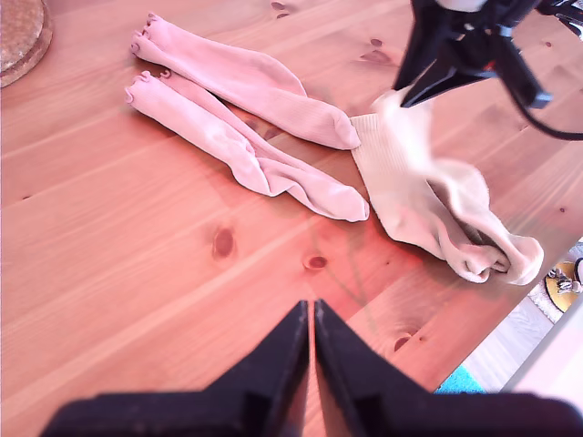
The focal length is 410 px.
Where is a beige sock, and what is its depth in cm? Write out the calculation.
Pixel: (430, 202)
Endpoints: (368, 115), (490, 273)
Apparent span = √((490 - 368)² + (273 - 115)²) = 200 px
True span ≈ 19.3 cm
Depth = focal length × true span / apparent span = 410 × 19.3 / 200 = 39.6 cm
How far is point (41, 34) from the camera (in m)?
0.393
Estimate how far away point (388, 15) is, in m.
0.549
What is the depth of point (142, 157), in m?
0.373
